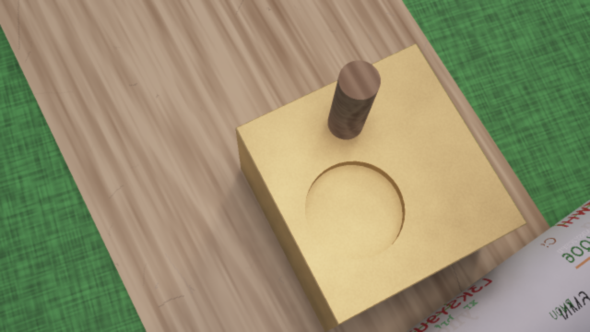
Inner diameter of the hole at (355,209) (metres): 0.041
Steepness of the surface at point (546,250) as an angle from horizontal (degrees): 54
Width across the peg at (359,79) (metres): 0.015
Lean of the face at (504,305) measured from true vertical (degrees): 58
